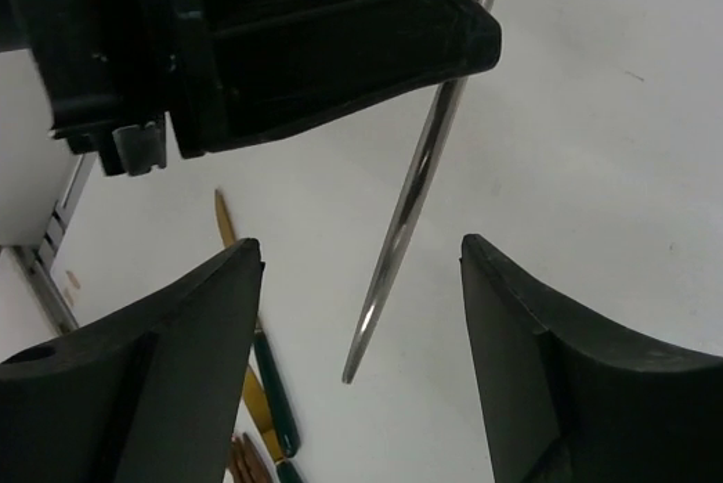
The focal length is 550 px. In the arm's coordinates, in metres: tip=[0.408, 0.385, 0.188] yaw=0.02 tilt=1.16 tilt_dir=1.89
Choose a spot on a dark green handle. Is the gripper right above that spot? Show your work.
Dark green handle: at (284, 422)
Where the gripper would land: (544, 261)
Error right in the picture ≈ -0.178 m
Error up in the picture ≈ -0.098 m
Picture right, in the arm's axes = (cos(yaw), sin(yaw)) = (cos(0.02), sin(0.02)) = (1.000, 0.020)
Picture up, in the arm's axes = (-sin(yaw), cos(yaw)) = (-0.020, 1.000)
Move = error right × picture right + error up × picture up = -0.178 × (1.000, 0.020) + (-0.098) × (-0.020, 1.000) = (-0.176, -0.102) m
Target = tip + move = (0.408, 0.385) + (-0.176, -0.102) = (0.232, 0.283) m
Length of the move = √((-0.176)² + (-0.102)²) = 0.203 m
Lined up (within 0.02 m)? 0.203 ≥ 0.02, so no
